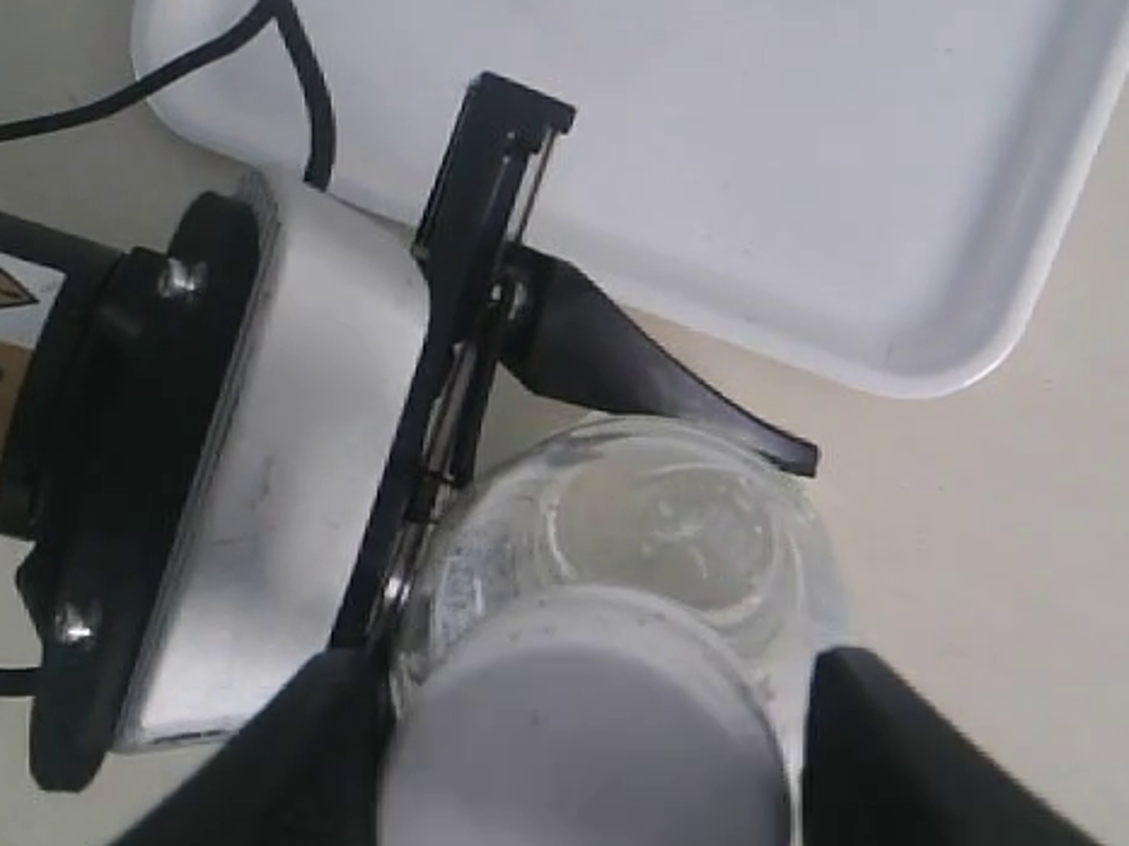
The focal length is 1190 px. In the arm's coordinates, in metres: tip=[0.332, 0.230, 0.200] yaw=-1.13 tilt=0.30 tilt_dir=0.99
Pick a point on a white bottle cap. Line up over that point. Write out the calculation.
White bottle cap: pixel (583, 815)
Going straight down, the gripper lands at: (599, 745)
Error right in the image ≈ 0.000 m
Error up in the image ≈ -0.002 m
Image right, in the arm's axes = (cos(yaw), sin(yaw)) = (cos(-1.13), sin(-1.13)) = (0.427, -0.904)
Image up, in the arm's axes = (-sin(yaw), cos(yaw)) = (0.904, 0.427)
Move = error right × image right + error up × image up = 0.000 × (0.427, -0.904) + (-0.002) × (0.904, 0.427) = (-0.002, -0.001) m
Target = tip + move = (0.332, 0.230) + (-0.002, -0.001) = (0.330, 0.229) m
Distance to move = √((-0.002)² + (-0.001)²) = 0.002 m
Lined up to begin with (within 0.02 m)? 0.002 < 0.02, so yes
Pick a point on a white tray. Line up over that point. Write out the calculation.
White tray: pixel (842, 80)
Going straight down, the gripper lands at: (599, 745)
Error right in the image ≈ 0.035 m
Error up in the image ≈ 0.105 m
Image right, in the arm's axes = (cos(yaw), sin(yaw)) = (cos(-1.13), sin(-1.13)) = (0.427, -0.904)
Image up, in the arm's axes = (-sin(yaw), cos(yaw)) = (0.904, 0.427)
Move = error right × image right + error up × image up = 0.035 × (0.427, -0.904) + 0.105 × (0.904, 0.427) = (0.110, 0.013) m
Target = tip + move = (0.332, 0.230) + (0.110, 0.013) = (0.442, 0.243) m
Distance to move = √(0.110² + 0.013²) = 0.111 m
Lined up to begin with (within 0.02 m)? 0.111 ≥ 0.02, so no
